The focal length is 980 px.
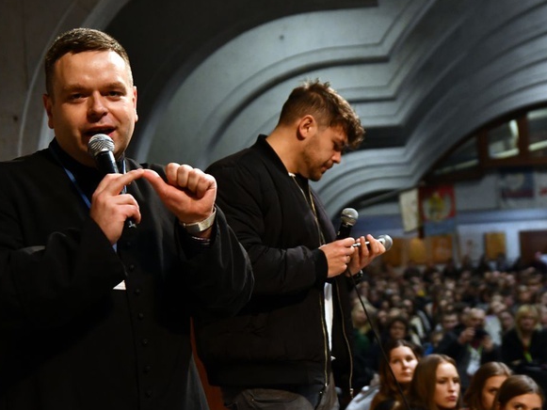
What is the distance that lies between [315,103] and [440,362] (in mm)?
2732

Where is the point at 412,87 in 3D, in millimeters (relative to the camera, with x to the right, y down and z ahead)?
(2279, -1917, 16066)

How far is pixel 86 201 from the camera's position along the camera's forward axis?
1824mm

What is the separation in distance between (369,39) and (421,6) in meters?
1.15

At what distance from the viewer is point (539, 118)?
1054 inches

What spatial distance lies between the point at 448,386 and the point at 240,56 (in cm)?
638

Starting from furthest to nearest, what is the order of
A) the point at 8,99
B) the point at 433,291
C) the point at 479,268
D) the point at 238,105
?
1. the point at 479,268
2. the point at 433,291
3. the point at 238,105
4. the point at 8,99

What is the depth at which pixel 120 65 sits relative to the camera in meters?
1.83

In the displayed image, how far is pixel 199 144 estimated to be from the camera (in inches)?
409

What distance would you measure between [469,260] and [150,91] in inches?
797

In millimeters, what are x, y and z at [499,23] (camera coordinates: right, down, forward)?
(3385, -2715, 14714)

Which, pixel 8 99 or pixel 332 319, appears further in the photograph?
pixel 8 99

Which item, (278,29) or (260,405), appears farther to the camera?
(278,29)

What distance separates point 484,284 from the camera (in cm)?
1937

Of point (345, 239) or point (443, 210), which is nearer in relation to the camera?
point (345, 239)

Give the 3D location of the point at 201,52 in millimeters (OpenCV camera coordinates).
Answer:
(-576, -1216, 7819)

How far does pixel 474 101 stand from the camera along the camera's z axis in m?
21.5

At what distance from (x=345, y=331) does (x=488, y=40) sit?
14.0 meters

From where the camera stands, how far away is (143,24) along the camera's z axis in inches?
296

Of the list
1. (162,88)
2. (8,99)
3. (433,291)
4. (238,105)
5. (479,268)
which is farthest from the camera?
(479,268)

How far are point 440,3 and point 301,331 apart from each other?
10.0 metres

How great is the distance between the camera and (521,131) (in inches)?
1056

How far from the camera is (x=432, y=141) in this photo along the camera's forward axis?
23459mm
